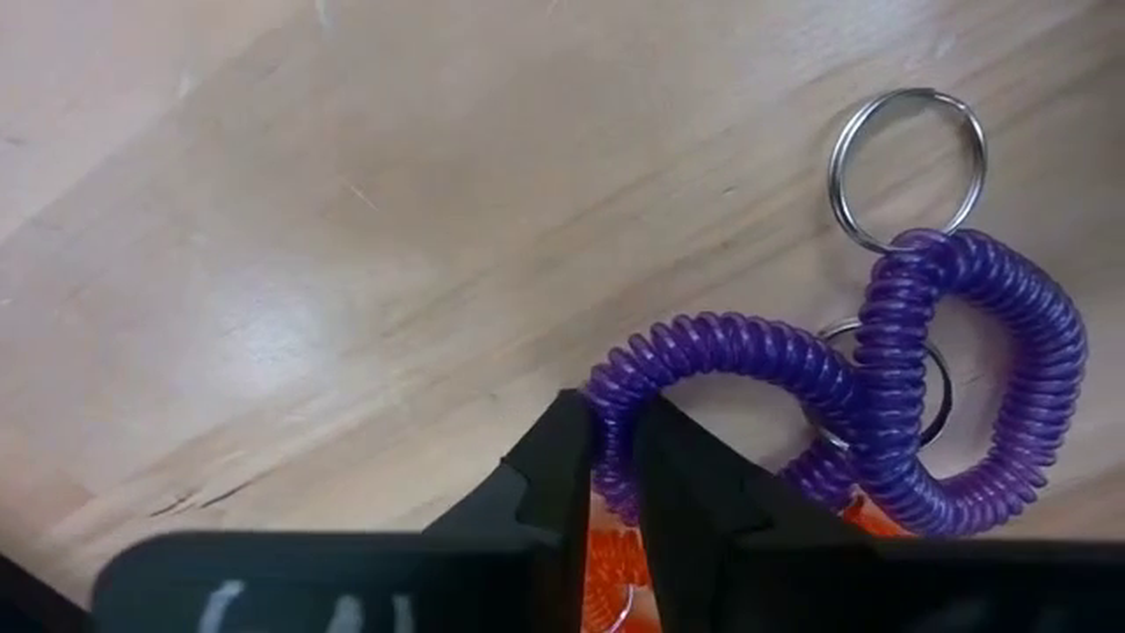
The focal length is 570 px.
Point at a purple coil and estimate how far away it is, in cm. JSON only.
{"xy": [962, 264], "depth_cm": 8.1}
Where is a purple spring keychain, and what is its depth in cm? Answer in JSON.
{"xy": [862, 398], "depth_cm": 9.0}
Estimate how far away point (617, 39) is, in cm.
7.0
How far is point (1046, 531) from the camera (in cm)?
10.8
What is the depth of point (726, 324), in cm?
8.7
